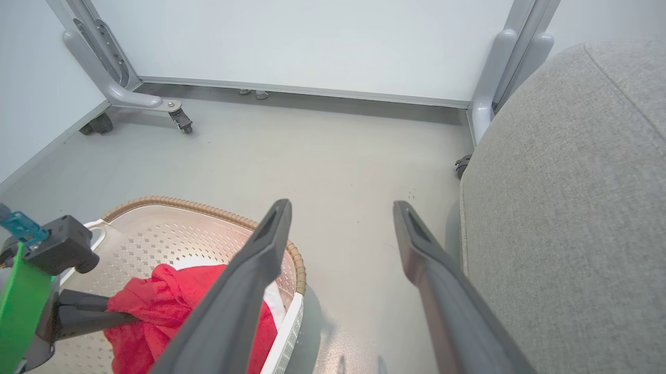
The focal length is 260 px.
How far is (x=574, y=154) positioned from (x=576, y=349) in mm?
127

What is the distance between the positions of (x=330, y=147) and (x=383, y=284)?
0.347 meters

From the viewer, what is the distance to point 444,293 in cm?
6.6

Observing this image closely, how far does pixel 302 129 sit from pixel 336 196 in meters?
0.248

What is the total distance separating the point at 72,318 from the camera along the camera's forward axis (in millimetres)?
209

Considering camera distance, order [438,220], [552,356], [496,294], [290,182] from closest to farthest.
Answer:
[552,356] < [496,294] < [438,220] < [290,182]

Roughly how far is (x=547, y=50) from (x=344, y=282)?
578mm

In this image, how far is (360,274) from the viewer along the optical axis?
16.70 inches

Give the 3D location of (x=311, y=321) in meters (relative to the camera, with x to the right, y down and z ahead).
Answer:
(-0.030, 0.203, 0.380)

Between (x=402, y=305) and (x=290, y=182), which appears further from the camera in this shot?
(x=290, y=182)

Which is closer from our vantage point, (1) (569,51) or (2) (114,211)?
(1) (569,51)

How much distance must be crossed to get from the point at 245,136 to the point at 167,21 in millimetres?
329

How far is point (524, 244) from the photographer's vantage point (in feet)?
0.630

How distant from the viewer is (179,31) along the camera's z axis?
0.614m

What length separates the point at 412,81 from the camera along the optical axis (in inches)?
23.28

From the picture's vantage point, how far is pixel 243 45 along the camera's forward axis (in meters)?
0.612

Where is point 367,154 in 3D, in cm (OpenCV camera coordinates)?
(8.6, -7.7, 60.6)

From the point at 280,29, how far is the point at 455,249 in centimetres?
58.1

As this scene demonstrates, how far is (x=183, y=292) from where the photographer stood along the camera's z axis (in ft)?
0.909

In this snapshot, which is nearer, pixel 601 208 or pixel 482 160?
pixel 601 208

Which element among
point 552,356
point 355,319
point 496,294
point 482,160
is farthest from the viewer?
point 355,319

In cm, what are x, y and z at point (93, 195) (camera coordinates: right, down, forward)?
(-54.4, 2.1, 56.6)

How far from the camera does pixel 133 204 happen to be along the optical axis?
1.122ft
